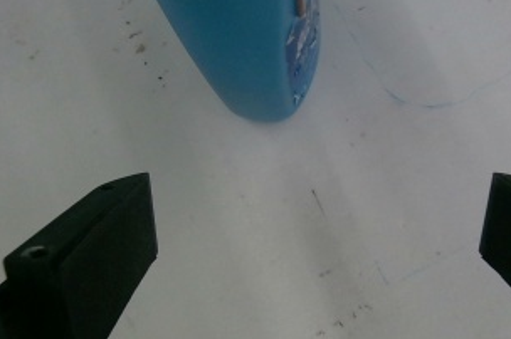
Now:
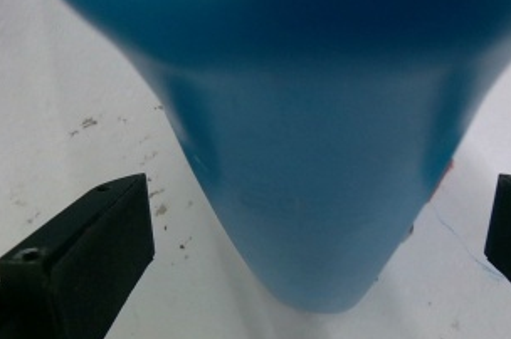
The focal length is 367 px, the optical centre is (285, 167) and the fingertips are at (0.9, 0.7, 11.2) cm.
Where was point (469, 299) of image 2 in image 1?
[376, 117]
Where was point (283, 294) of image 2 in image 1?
[240, 110]
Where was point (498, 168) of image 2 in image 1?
[412, 7]
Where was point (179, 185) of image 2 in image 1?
[154, 28]
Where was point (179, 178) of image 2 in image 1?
[153, 22]
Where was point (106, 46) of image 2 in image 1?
out of view
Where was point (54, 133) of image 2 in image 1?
out of view
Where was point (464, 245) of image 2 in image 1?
[379, 79]
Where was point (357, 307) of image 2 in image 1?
[293, 121]
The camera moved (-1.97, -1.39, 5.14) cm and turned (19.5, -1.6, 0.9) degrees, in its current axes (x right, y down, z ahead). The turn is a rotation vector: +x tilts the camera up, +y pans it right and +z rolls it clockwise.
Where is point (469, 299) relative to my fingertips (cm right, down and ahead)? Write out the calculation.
In image 1: (376, 117)
Lens distortion: small
Without the rotation = (376, 117) rotated by (-19.5, 1.6, -0.9) degrees = (388, 242)
Shift in x = 388 - 469 = -81 px
Pixels from centre = 388 - 285 = 103 px
Depth = (focal length * move right - pixels from centre * move ahead) / shift = (367 * (-1.97) - 103 * 5.14) / (-81) = (-722.99 - 529.42) / (-81) = -1252.41 / (-81) = 15.5 cm
Right of the camera = (x - centre x) * depth / focal length = (469 - 285) * 15.5 / 367 = 7.8 cm
Down from the camera = (y - centre y) * depth / focal length = (299 - 167) * 15.5 / 367 = 5.6 cm
Offset = (right, down, depth) - fingertips = (7.8, 5.6, 15.5) - (0.9, 0.7, 11.2) = (6.9, 4.9, 4.3) cm
Would the fingertips close on that exact spot? no
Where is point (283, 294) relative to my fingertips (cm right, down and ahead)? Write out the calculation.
In image 1: (240, 110)
Lens distortion: small
Without the rotation = (240, 110) rotated by (-19.5, 1.6, -0.9) degrees = (250, 237)
Shift in y = 237 - 294 = -57 px
Pixels from centre = 237 - 167 = 70 px
Depth = (focal length * move down - pixels from centre * move ahead) / shift = (367 * (-1.39) - 70 * 5.14) / (-57) = (-510.13 - 359.8) / (-57) = -869.93 / (-57) = 15.3 cm
Right of the camera = (x - centre x) * depth / focal length = (283 - 285) * 15.3 / 367 = -0.1 cm
Down from the camera = (y - centre y) * depth / focal length = (294 - 167) * 15.3 / 367 = 5.3 cm
Offset = (right, down, depth) - fingertips = (-0.1, 5.3, 15.3) - (0.9, 0.7, 11.2) = (-1.0, 4.6, 4.1) cm
Would the fingertips close on that exact spot? no
